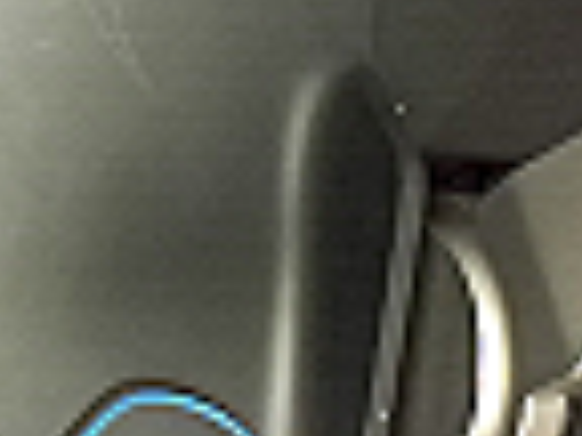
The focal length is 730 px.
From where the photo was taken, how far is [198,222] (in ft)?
0.982

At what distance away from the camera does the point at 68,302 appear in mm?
281

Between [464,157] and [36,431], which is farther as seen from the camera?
[464,157]

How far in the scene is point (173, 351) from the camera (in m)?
0.298

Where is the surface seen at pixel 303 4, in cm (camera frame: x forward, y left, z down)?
(31.2, -0.5, -9.1)

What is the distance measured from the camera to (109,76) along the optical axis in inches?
11.17

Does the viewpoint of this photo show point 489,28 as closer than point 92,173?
No

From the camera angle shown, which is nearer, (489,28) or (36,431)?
(36,431)

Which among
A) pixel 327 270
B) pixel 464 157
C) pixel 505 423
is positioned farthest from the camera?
pixel 464 157

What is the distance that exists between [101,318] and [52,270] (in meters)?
0.028

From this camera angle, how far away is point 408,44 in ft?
1.212

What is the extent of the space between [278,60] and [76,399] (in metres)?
0.164

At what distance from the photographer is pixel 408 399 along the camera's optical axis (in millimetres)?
298

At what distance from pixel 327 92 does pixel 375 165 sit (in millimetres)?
41

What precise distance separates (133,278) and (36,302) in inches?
1.55

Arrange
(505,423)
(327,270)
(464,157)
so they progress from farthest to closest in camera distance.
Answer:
(464,157) > (327,270) > (505,423)

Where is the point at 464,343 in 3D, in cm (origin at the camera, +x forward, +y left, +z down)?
(27.3, -6.4, 4.7)

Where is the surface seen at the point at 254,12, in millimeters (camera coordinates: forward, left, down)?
(305, 16, -86)

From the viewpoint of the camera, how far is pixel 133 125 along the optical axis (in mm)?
288

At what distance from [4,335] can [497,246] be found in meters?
0.189

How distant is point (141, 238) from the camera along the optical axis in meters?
0.291

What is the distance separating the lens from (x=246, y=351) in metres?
0.309

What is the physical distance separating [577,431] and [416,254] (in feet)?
0.280
